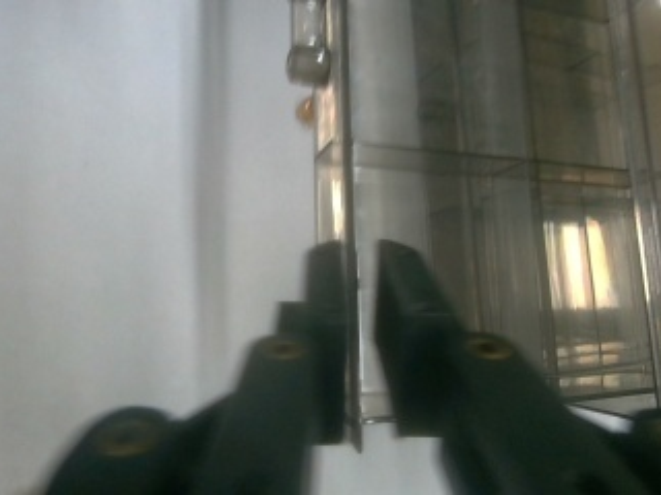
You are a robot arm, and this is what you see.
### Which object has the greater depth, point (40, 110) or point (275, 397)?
Point (40, 110).

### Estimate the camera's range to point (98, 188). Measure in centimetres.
17.2 cm.

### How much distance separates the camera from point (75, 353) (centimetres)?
16.2 cm.

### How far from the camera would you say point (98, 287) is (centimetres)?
16.7 cm.

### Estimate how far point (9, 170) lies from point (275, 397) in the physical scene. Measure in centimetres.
15.7 cm.

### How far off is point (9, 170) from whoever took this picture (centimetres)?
16.0 cm.

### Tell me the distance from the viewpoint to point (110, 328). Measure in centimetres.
16.7 cm.

